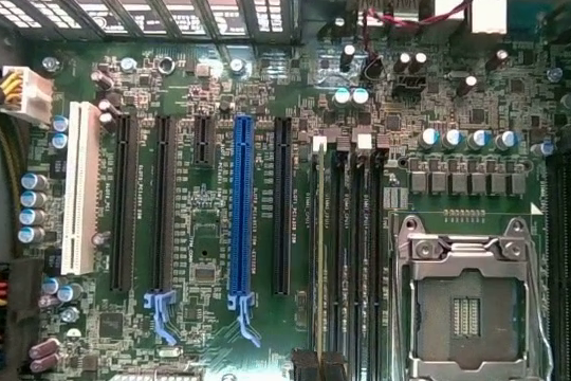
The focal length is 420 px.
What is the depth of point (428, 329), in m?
0.211
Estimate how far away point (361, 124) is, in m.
0.221
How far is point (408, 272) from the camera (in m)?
0.213
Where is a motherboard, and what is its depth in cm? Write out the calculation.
Position in the image: (365, 267)
Endpoints: (27, 246), (551, 238)
Span in the image = sqrt((551 - 27)^2 + (246 - 238)^2) = 524 px
Real span ≈ 27.5 cm
Depth = focal length * real span / span in the image = 420 * 27.5 / 524 = 22.0 cm
